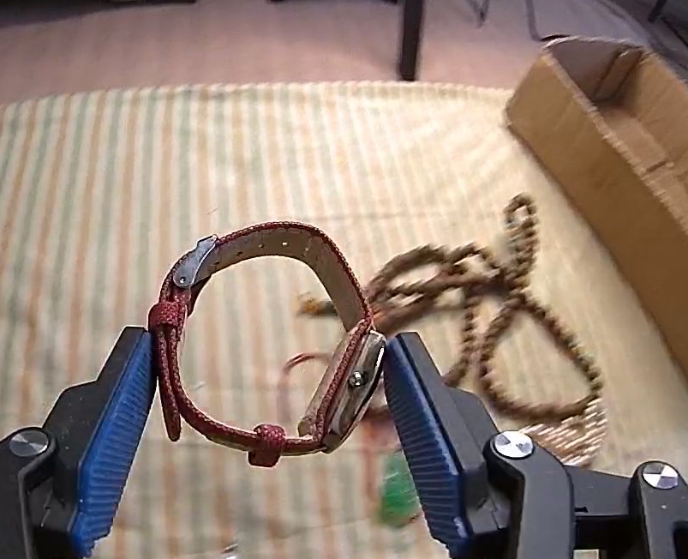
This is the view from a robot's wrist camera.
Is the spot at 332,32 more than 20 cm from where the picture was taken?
yep
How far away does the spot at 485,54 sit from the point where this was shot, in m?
Estimated at 0.41 m.
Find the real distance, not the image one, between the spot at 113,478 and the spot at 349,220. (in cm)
The distance is about 20 cm.
